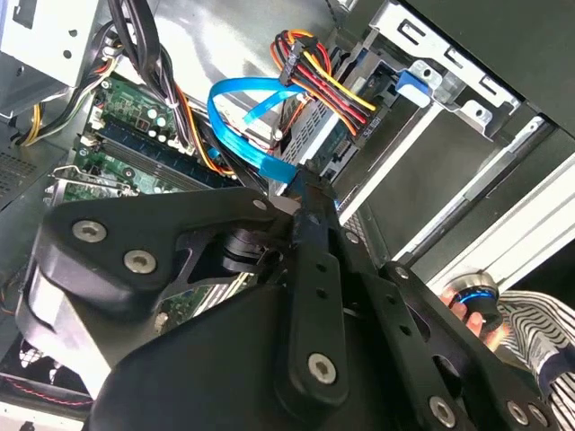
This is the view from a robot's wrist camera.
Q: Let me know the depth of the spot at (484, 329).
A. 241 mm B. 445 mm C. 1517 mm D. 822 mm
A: B. 445 mm
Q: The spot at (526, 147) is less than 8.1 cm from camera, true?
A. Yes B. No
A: B. No
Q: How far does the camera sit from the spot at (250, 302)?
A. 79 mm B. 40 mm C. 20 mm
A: A. 79 mm
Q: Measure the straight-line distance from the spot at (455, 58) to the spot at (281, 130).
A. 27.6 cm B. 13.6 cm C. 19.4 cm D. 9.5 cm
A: B. 13.6 cm
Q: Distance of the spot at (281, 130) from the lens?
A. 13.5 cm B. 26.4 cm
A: B. 26.4 cm
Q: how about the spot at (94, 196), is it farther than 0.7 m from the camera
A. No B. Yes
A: A. No
